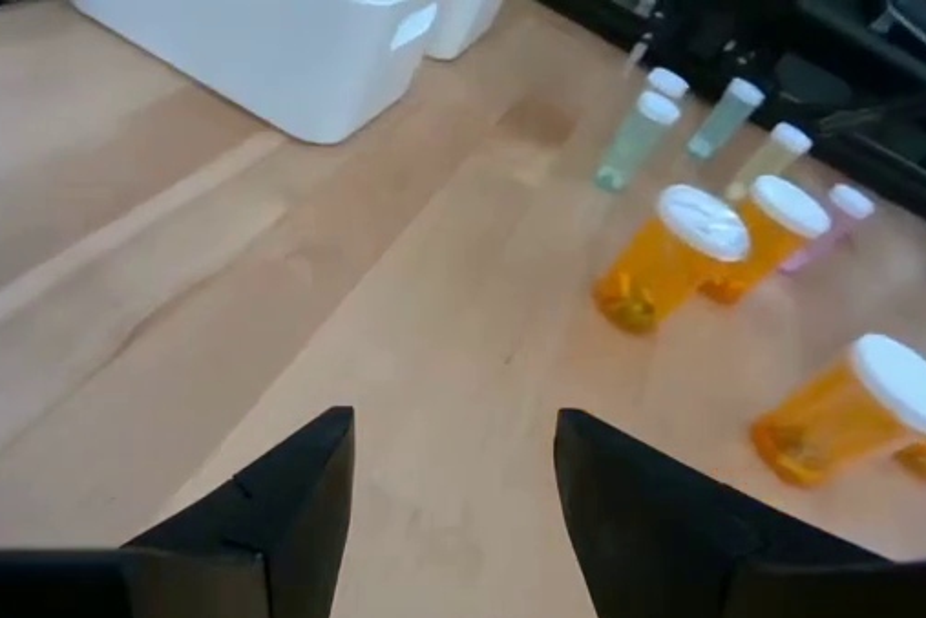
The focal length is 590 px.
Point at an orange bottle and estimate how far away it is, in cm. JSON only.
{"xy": [881, 399], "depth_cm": 22.8}
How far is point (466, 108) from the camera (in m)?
0.403
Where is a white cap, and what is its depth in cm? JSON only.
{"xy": [698, 216], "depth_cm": 26.6}
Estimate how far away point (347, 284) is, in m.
0.256
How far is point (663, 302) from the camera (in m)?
0.293
